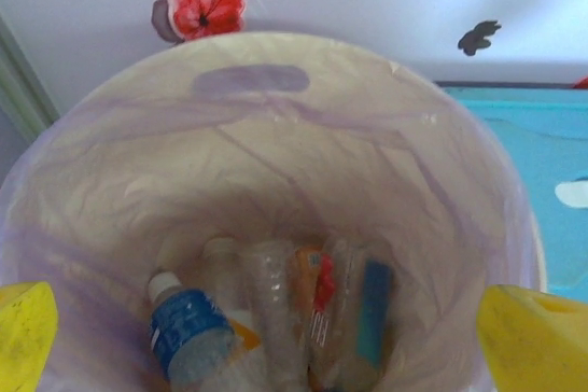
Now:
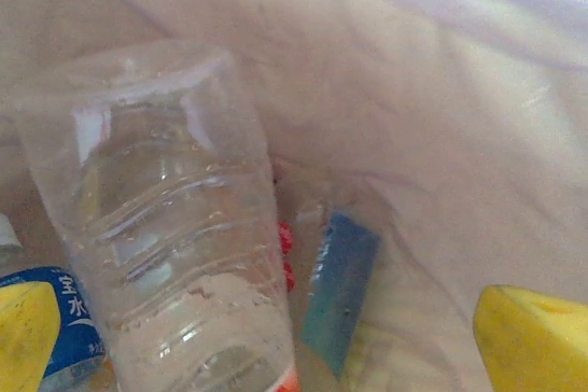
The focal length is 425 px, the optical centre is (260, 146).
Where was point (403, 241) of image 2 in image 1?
[400, 262]
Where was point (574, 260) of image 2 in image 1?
[447, 236]
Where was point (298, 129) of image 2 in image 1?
[334, 205]
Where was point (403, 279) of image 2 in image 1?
[404, 286]
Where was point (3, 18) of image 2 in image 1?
[195, 159]
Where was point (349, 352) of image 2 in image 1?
[385, 348]
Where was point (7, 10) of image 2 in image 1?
[197, 155]
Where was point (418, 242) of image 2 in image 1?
[405, 259]
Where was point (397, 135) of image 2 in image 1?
[378, 197]
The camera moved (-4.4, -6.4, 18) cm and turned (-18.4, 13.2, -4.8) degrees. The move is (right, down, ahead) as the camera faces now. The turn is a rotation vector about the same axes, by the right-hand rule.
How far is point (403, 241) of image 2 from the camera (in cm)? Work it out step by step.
In image 1: (400, 262)
Lens distortion: small
With the camera's turn undone = (400, 262) rotated by (18.4, -13.2, 4.8) degrees = (290, 127)
Parallax in y = 127 - 241 = -114 px
Pixels from centre = 127 - 146 = -19 px
Depth = (focal length × move down - pixels from centre × move ahead) / parallax = (425 × (-6.4) - (-19) × 18) / (-114) = (-2720 - (-342)) / (-114) = -2378 / (-114) = 20.9 cm
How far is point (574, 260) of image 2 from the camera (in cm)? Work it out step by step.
In image 1: (447, 236)
Lens distortion: small
With the camera's turn undone = (447, 236) rotated by (18.4, -13.2, 4.8) degrees = (334, 106)
Parallax in x = 334 - 574 = -240 px
Pixels from centre = 334 - 260 = 74 px
Depth = (focal length × move right - pixels from centre × move ahead) / parallax = (425 × (-4.4) - 74 × 18) / (-240) = (-1870 - 1332) / (-240) = -3202 / (-240) = 13.3 cm
